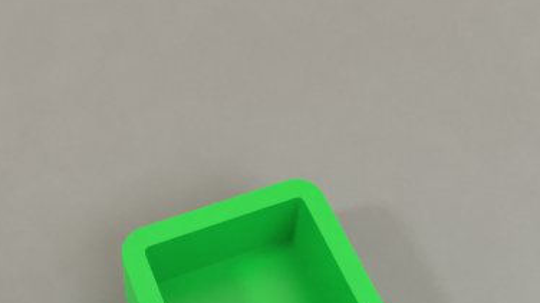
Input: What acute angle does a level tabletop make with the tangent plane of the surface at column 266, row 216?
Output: 90°
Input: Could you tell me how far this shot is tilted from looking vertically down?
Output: 35°
